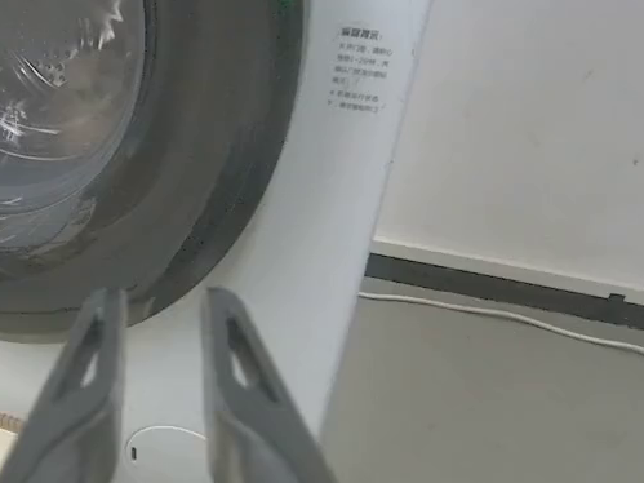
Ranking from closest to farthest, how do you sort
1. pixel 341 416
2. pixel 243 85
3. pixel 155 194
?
pixel 243 85, pixel 155 194, pixel 341 416

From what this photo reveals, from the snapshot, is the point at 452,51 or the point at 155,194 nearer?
the point at 155,194

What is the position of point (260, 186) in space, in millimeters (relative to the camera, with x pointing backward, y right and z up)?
(-370, -36, 32)

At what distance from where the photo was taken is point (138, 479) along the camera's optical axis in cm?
59.1

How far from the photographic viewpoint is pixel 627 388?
95.9 centimetres

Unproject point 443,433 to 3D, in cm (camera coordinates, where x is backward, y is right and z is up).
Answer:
(-81.9, 14.2, -23.3)

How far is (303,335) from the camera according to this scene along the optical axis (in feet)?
1.568

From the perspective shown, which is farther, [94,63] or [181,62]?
[94,63]

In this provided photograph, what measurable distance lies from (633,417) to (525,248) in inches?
10.60

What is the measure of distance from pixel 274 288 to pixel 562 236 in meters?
0.678

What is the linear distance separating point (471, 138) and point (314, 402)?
1.890ft

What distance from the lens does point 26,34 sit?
0.428 m

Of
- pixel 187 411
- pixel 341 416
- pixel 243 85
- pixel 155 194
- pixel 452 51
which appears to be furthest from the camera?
pixel 452 51

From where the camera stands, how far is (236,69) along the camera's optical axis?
34.0 centimetres

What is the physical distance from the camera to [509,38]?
0.903 m

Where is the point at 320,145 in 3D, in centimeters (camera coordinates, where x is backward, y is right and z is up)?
(-40.5, -0.2, 5.9)

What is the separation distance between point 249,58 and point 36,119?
0.727 feet

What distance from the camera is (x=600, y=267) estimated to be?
3.431ft

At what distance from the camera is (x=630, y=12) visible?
879 millimetres

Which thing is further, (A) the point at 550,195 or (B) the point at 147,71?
(A) the point at 550,195

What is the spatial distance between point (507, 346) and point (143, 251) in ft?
2.338

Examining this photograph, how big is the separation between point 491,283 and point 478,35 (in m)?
0.374

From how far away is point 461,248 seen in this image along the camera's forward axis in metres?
1.055
